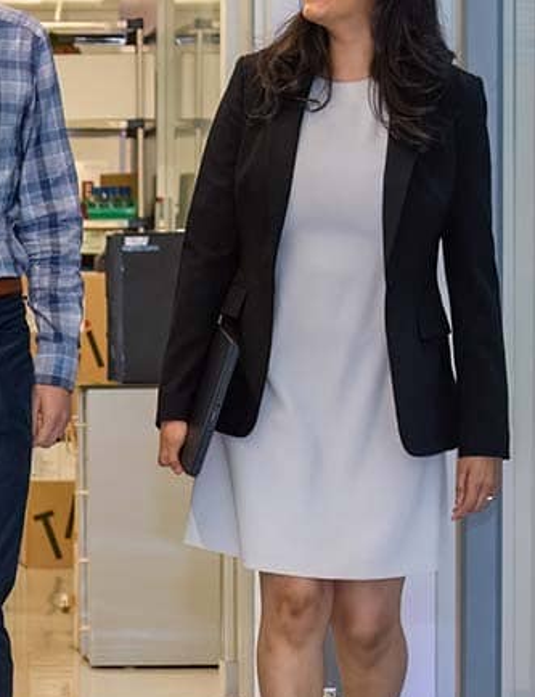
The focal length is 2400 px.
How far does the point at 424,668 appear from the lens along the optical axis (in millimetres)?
5113

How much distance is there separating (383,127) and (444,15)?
1110 mm

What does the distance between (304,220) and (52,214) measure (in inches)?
16.2

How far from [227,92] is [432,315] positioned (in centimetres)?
51

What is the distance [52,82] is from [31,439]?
0.56 metres

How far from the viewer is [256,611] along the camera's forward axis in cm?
581

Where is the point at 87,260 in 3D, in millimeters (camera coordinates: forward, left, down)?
(11732, 882, -429)

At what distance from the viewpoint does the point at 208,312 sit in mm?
3719

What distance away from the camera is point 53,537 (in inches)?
357

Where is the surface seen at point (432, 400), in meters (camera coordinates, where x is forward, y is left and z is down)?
(3.64, -0.25, 0.08)

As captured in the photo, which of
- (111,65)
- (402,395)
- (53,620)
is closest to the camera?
(402,395)

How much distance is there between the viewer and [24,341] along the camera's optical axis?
12.2ft

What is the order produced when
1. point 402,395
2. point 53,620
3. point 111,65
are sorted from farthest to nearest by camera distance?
1. point 111,65
2. point 53,620
3. point 402,395

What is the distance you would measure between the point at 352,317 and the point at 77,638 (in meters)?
3.69

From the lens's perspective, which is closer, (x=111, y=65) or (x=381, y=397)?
(x=381, y=397)

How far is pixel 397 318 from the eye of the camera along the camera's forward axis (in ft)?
11.8

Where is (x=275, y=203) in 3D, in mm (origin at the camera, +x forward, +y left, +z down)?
(3634, -12, -220)

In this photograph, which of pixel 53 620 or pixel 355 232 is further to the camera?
pixel 53 620

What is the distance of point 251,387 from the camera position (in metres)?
3.67

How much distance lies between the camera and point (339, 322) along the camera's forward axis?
11.9 ft

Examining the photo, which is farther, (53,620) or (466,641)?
(53,620)

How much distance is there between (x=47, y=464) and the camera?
28.9ft

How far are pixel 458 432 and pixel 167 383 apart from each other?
454mm
